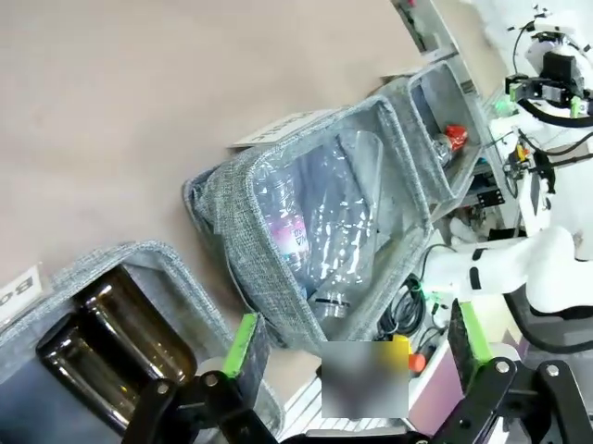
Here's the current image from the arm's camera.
Of pixel (x=112, y=327) and pixel (x=534, y=184), which lies nearer to the camera? Reply in plain English.
Pixel (x=112, y=327) is closest.
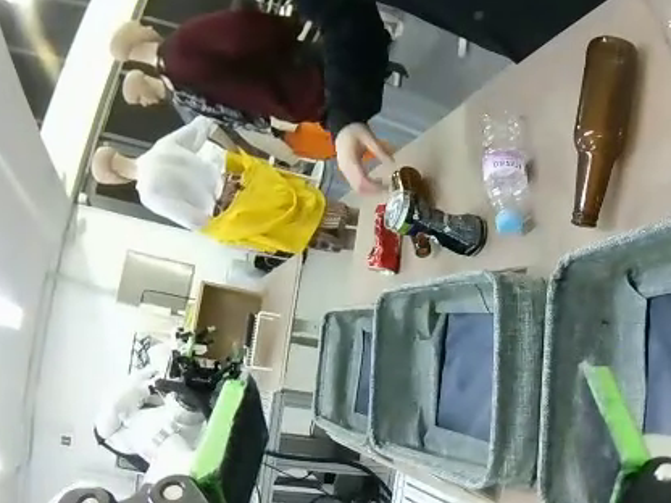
Of pixel (x=365, y=83) and pixel (x=65, y=60), which lies nearer to the camera? Reply in plain English.
Pixel (x=365, y=83) is closest.
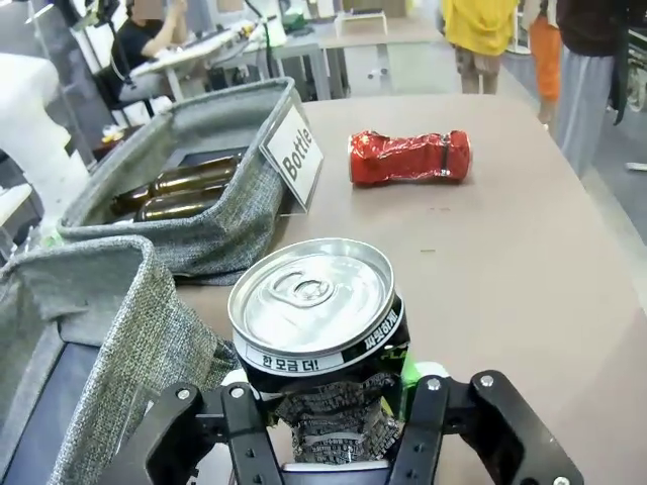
Of pixel (x=181, y=260) and pixel (x=568, y=348), which lies nearer to the camera? Reply in plain English.
Pixel (x=568, y=348) is closest.
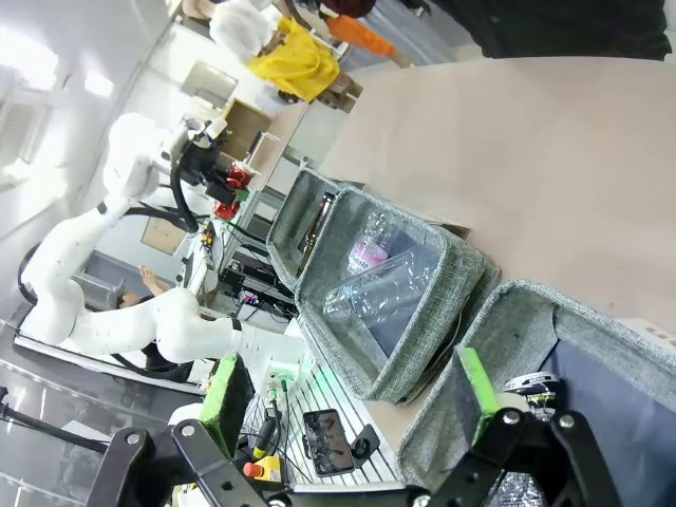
Of pixel (x=200, y=370) and pixel (x=650, y=162), which lies nearer to the camera? Reply in plain English.
Pixel (x=650, y=162) is closest.
